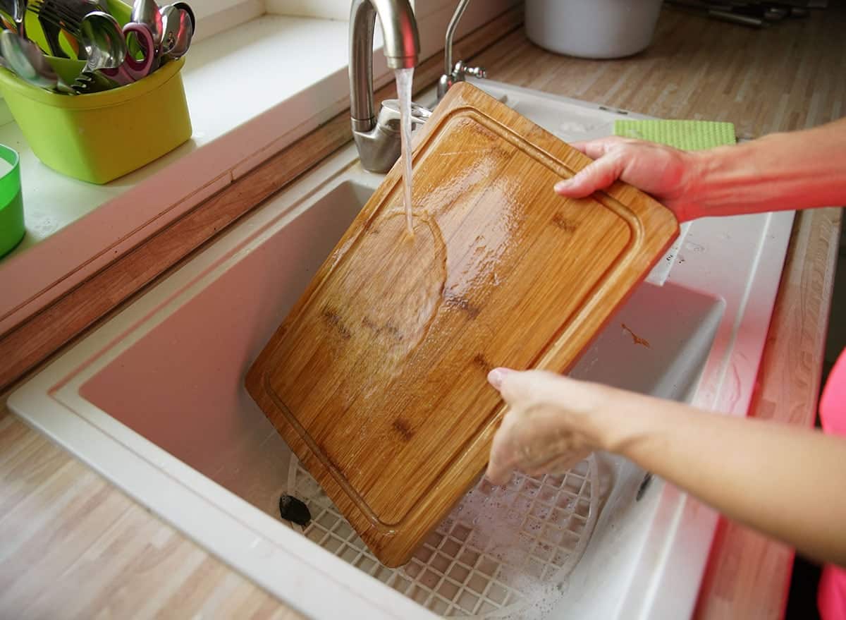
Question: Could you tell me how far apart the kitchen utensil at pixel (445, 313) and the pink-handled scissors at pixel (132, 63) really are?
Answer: That's roughly 40.9 cm.

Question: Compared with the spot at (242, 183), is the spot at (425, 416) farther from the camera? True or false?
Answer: false

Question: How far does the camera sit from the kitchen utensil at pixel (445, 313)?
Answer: Roughly 85.8 cm from the viewpoint.

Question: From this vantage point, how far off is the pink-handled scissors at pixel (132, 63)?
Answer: Depth: 85.3 cm.

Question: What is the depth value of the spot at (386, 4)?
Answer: Depth: 79.0 cm.

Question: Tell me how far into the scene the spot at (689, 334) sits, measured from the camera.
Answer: Somewhere near 92.6 cm.

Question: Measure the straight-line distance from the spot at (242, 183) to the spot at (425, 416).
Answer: Somewhere around 38.9 cm.

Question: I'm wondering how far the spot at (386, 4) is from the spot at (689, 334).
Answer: Approximately 47.6 cm.

